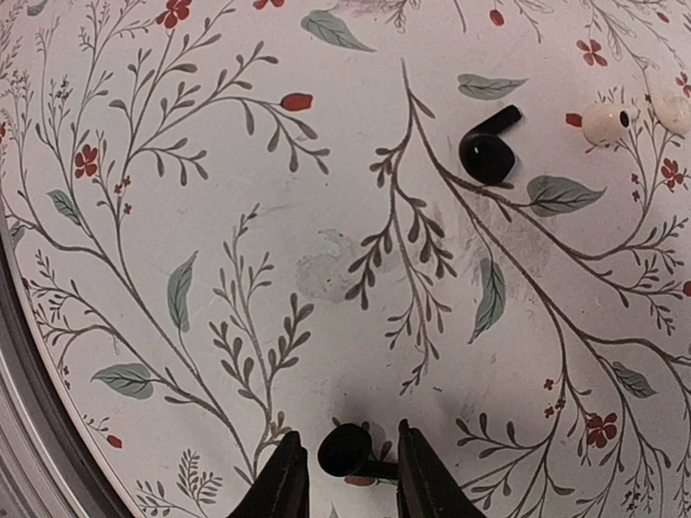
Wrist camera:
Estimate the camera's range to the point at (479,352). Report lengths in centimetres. 11.1 centimetres
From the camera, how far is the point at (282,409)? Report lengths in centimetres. 11.6 centimetres
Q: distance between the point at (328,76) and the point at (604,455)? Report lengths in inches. 6.9 inches
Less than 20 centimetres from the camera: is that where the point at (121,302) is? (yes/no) Yes
